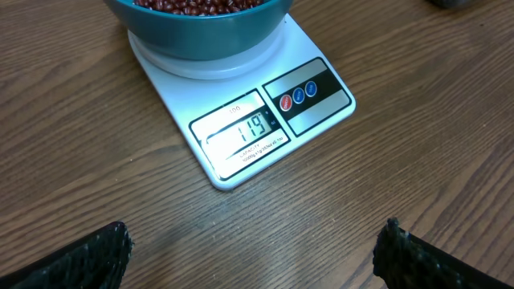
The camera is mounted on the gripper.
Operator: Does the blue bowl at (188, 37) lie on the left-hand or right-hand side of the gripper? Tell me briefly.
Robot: I'd say left.
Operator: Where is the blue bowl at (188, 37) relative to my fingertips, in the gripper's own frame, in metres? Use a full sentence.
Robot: It's 0.044 m left, 0.061 m up and 0.108 m forward in the gripper's frame.
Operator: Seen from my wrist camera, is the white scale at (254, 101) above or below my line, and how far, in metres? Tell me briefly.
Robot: Shift 0.007 m up to line up.
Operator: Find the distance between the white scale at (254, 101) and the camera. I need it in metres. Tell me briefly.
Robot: The camera is 0.226 m from the white scale at (254, 101).
